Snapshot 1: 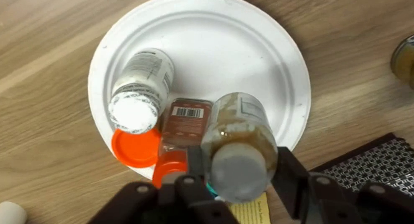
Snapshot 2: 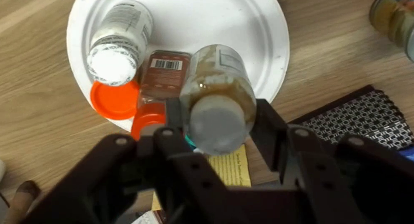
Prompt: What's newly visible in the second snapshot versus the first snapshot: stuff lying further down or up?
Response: down

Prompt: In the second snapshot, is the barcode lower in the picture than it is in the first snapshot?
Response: no

